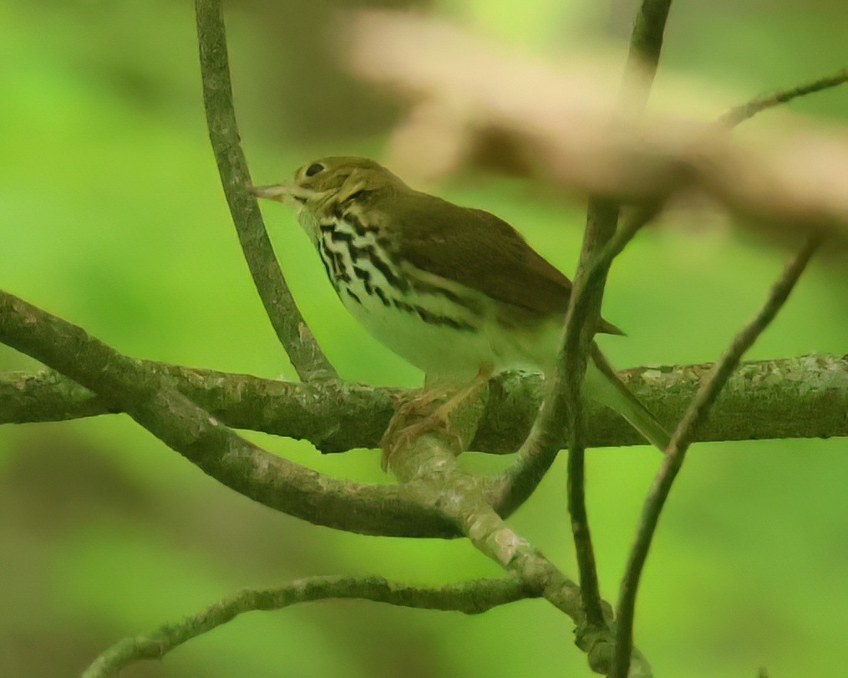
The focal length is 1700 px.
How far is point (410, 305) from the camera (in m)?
0.47
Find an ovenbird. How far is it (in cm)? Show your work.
Location: (442, 279)
Opposite edges: (256, 187), (666, 432)
Apparent size = sqrt((666 - 256)**2 + (432 - 187)**2) = 478 px
True size ~ 13.2 cm
Distance from the camera = focal length * true size / apparent size = 1700 * 13.2 / 478 = 46.9 cm
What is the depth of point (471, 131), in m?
0.30
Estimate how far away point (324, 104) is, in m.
0.57
